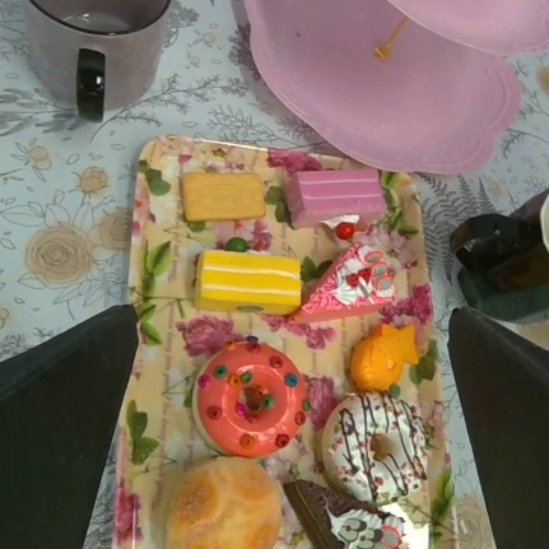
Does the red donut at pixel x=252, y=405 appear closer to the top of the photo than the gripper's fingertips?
no

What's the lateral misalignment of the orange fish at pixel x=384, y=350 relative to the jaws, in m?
right by 0.057 m

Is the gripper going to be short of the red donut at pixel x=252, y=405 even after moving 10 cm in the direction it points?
no

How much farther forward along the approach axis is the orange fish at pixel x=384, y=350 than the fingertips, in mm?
103 mm

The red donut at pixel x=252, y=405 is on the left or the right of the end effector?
left

